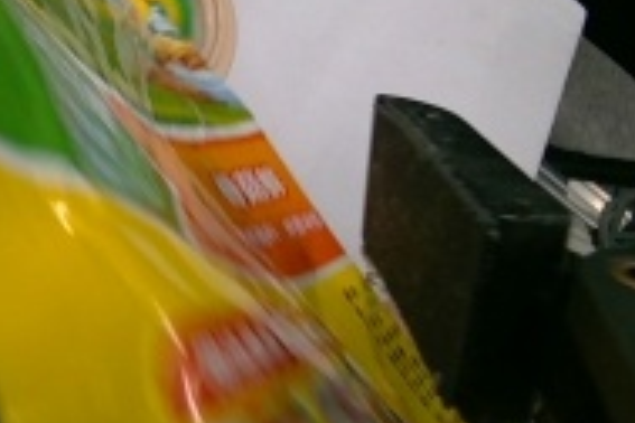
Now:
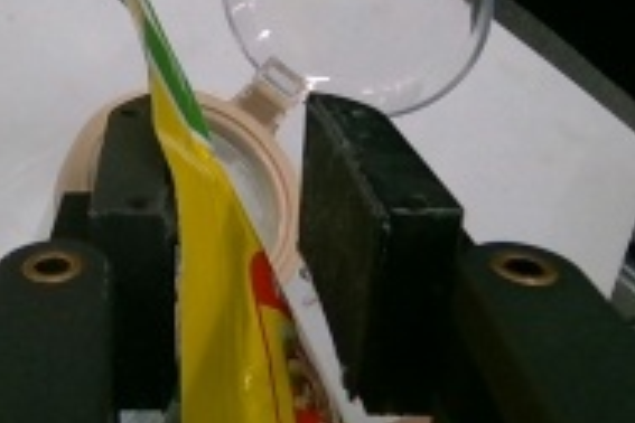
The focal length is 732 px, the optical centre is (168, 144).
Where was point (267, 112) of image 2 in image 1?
out of view
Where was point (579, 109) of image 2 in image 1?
out of view
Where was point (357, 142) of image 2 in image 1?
on the gripper
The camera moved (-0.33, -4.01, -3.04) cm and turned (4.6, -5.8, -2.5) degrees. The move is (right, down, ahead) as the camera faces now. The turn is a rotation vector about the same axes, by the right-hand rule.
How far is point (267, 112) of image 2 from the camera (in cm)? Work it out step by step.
Match in image 1: out of view, so can't triangulate
Estimated depth: about 24.9 cm
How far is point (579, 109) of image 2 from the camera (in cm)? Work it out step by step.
Match in image 1: out of view, so can't triangulate
Estimated depth: about 44.4 cm
